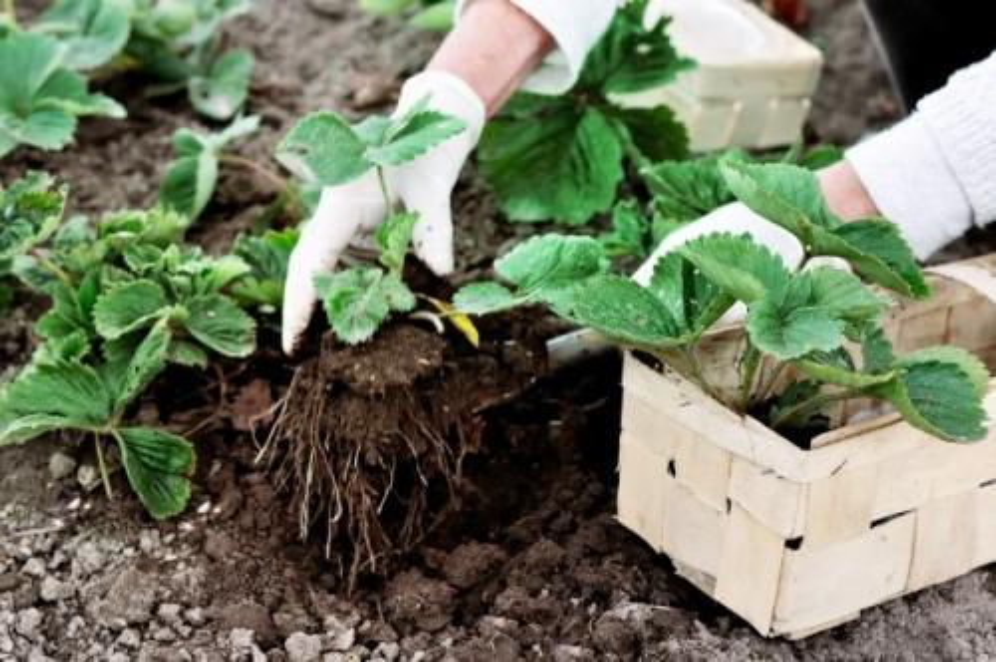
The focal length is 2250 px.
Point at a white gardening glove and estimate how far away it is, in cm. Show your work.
Position in the image: (371, 204)
Edge pixels: (281, 343), (479, 98)
Size in pixels = sqrt((479 - 281)^2 + (343 - 98)^2) = 315 px
Actual size ≈ 19.6 cm
Distance = focal length * actual size / size in pixels = 2250 * 19.6 / 315 = 140.0 cm
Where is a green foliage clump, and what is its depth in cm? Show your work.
Position in the image: (769, 300)
Edge pixels: (498, 260), (981, 363)
Size in pixels = sqrt((981 - 498)^2 + (363 - 260)^2) = 494 px
Actual size ≈ 26.9 cm
Distance = focal length * actual size / size in pixels = 2250 * 26.9 / 494 = 122.5 cm
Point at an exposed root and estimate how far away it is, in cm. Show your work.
Position in the image: (375, 443)
Edge pixels: (325, 551), (431, 333)
Size in pixels = sqrt((431 - 325)^2 + (551 - 333)^2) = 242 px
Actual size ≈ 14.6 cm
Distance = focal length * actual size / size in pixels = 2250 * 14.6 / 242 = 135.7 cm
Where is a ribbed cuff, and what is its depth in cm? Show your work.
Position in the image: (913, 184)
Edge pixels: (879, 134), (951, 240)
Size in pixels = sqrt((951 - 879)^2 + (240 - 134)^2) = 128 px
Actual size ≈ 7.8 cm
Distance = focal length * actual size / size in pixels = 2250 * 7.8 / 128 = 137.1 cm
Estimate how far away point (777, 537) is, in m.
1.246
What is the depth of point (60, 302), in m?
1.435
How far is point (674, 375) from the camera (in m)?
1.281
